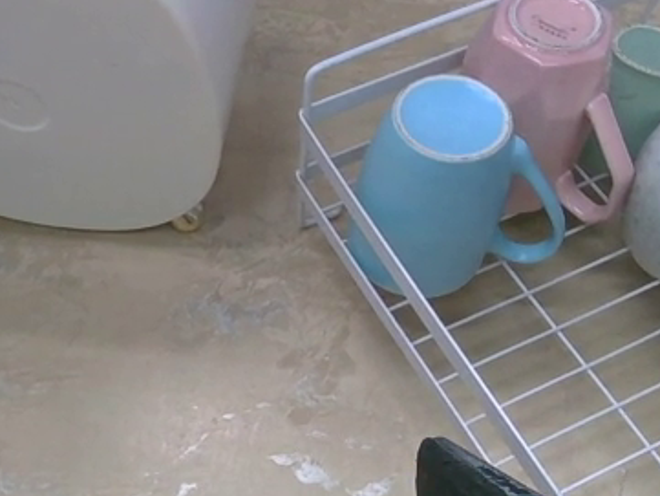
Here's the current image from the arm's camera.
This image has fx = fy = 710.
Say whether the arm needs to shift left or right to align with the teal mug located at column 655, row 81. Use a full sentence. The lateral correction needed for the teal mug located at column 655, row 81 is to the right.
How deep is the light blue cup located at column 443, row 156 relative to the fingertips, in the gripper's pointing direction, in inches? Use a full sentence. The light blue cup located at column 443, row 156 lies ahead of the gripper tips, along the gripper axis, by 8.0 in.
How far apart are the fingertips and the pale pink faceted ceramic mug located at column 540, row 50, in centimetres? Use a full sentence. The gap from the gripper tips to the pale pink faceted ceramic mug located at column 540, row 50 is around 30.7 cm.
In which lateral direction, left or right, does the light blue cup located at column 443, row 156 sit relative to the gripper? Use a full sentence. Compared with the jaws, the light blue cup located at column 443, row 156 is off to the right.
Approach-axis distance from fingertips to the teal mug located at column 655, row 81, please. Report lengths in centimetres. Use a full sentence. Depth-wise, along the approach, the teal mug located at column 655, row 81 lies in front of the fingers by 30.1 cm.
